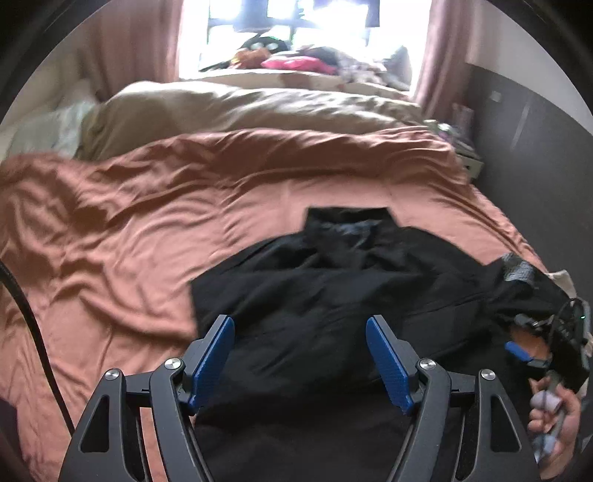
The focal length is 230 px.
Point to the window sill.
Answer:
[256,78]

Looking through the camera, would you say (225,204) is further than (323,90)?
No

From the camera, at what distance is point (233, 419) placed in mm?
178

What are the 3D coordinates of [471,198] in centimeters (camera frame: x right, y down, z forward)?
(54.2, -17.6, 54.0)

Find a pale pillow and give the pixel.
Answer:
[559, 276]

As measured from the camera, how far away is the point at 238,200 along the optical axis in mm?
440

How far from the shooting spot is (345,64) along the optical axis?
1008 mm

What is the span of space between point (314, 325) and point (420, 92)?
158.1 cm

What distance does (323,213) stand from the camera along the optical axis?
15.50 inches

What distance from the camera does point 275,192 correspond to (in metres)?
0.47

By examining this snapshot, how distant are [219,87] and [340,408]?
0.99 m

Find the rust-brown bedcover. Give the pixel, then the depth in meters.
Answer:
(148,222), 0.381 meters

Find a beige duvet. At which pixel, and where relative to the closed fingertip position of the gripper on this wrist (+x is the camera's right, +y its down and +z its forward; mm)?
(241, 108), offset (-188, -533, 505)

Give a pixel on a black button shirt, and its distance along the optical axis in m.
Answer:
(333,289), 0.292 m

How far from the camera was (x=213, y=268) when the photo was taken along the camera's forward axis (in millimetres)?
315

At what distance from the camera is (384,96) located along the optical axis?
44.80 inches

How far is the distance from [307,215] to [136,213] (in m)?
0.36

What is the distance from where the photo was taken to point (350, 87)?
1.06m

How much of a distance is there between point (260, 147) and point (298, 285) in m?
0.36

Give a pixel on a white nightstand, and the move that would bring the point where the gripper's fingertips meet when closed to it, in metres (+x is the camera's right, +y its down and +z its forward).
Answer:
(467,159), offset (1.093, -0.655, 0.933)

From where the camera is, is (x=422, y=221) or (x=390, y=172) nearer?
(x=422, y=221)

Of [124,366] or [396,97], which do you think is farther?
[396,97]

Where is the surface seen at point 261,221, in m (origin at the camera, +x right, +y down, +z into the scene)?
(-0.064, -0.061, 0.405)
